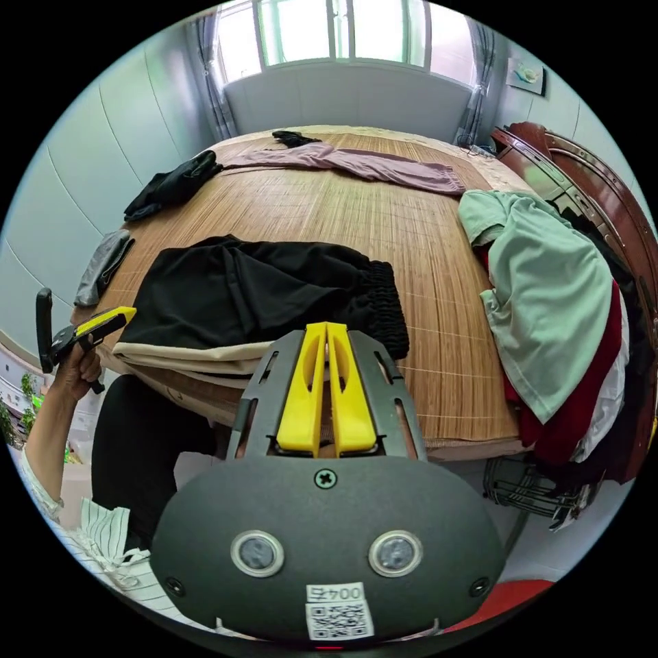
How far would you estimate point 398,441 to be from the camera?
0.191 ft

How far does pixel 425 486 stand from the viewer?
0.130 ft

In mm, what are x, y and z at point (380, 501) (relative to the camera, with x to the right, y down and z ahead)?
(14, 45, 38)

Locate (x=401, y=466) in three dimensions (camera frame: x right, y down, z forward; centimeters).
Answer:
(2.1, 3.9, 4.6)

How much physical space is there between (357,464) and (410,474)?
0.053ft

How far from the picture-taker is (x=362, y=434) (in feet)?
0.202

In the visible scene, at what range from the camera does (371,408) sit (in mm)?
70

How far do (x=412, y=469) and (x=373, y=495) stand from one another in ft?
0.045

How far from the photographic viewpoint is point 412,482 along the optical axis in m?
0.041

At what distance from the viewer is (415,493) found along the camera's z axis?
3.9 cm

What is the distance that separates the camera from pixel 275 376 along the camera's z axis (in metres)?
0.082

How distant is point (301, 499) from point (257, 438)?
28mm

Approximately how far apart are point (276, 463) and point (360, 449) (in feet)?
0.096

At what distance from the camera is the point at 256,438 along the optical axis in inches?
2.34

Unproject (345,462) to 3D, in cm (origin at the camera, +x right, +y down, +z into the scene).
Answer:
(0.5, 3.8, 4.8)

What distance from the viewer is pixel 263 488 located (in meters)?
0.041
